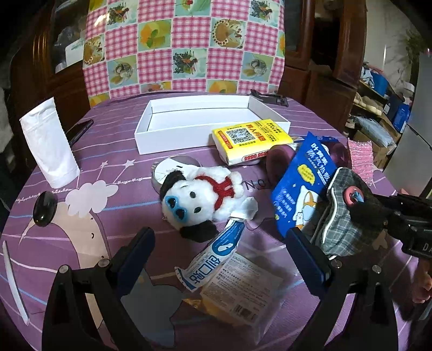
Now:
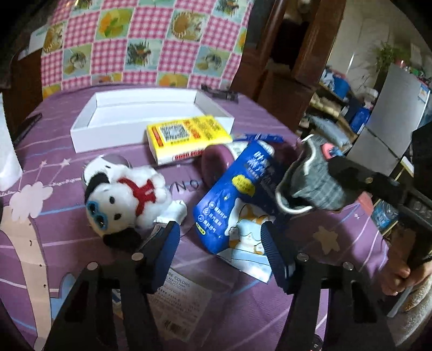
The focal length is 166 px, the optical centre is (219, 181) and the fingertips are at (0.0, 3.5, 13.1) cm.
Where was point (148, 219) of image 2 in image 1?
[225, 213]
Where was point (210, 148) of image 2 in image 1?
[274, 148]
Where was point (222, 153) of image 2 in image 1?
[284, 153]
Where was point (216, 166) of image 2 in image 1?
[279, 166]
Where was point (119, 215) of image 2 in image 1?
[199, 209]
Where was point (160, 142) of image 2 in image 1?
[229, 144]
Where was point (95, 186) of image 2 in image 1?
[173, 183]
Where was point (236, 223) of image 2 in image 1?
[301, 209]
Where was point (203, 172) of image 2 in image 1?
[268, 172]
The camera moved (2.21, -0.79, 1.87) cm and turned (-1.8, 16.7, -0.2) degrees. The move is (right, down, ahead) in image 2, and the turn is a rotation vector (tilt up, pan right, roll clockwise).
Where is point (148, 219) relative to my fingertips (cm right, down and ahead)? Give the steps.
Same point in image 1: (225, 213)
Lens distortion: too large to triangulate
Estimated depth ≈ 12.9 cm
Right of the camera ≈ -6.1 cm
Down from the camera ≈ 3.3 cm
From the fingertips = (right, down, depth) − fingertips = (-6.1, 3.3, 12.9) − (0.0, 3.5, 13.1) = (-6.1, -0.2, -0.2) cm
Is that point where the fingertips would close? no
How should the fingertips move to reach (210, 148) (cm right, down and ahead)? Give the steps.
Same point in image 1: (274, 148)
Lens distortion: too large to triangulate
Estimated depth ≈ 17.4 cm
Right of the camera = (x − centre x) × depth ÷ focal length = (210 − 219) × 17.4 ÷ 166 = -0.9 cm
Down from the camera = (y − centre y) × depth ÷ focal length = (148 − 181) × 17.4 ÷ 166 = -3.5 cm
From the fingertips = (right, down, depth) − fingertips = (-0.9, -3.5, 17.4) − (0.0, 3.5, 13.1) = (-0.9, -7.0, 4.3) cm
Is that point where the fingertips would close? no
